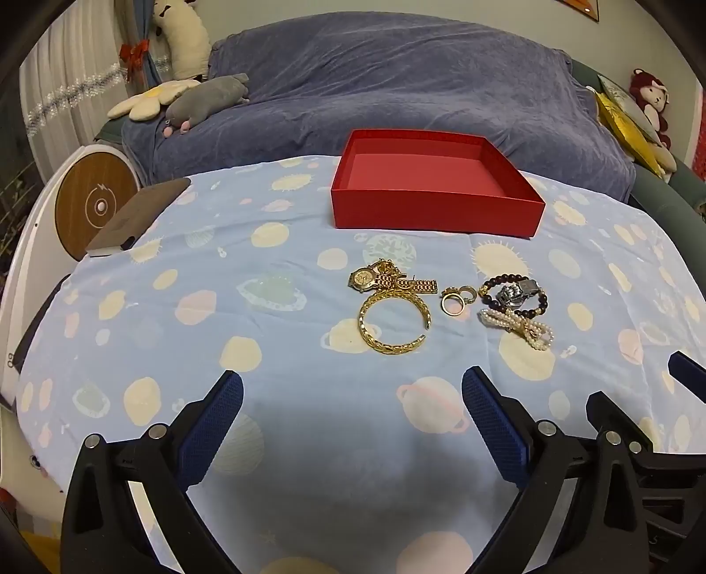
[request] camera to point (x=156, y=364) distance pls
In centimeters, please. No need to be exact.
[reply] 19 cm
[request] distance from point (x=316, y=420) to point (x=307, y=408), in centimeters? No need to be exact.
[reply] 1 cm
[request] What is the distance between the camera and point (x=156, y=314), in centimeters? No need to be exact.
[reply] 23 cm
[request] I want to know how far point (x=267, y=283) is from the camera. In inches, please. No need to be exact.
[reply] 10 in
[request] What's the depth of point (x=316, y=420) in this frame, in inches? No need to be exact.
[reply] 7 in
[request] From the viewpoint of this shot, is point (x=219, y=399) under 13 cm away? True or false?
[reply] True
